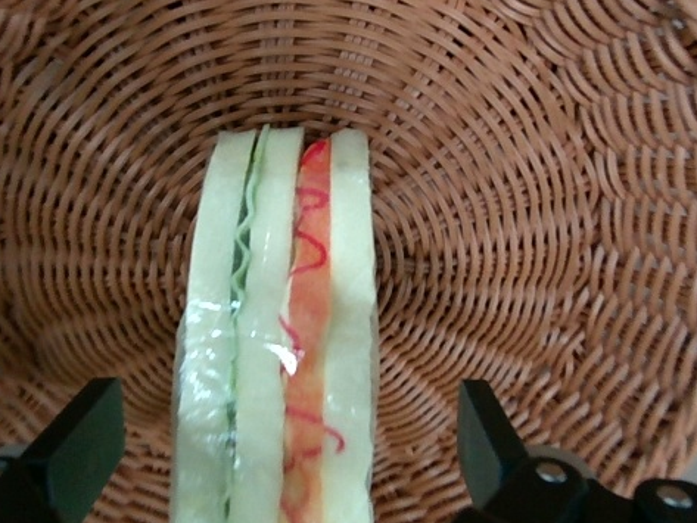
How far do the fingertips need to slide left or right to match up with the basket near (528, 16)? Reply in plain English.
Approximately 2.8 inches to the right.
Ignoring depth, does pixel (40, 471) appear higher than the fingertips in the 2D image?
No.
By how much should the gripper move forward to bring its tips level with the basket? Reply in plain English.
I'd say 1.2 inches.
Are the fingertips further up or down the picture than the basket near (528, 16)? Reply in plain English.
The fingertips are further down in the picture.
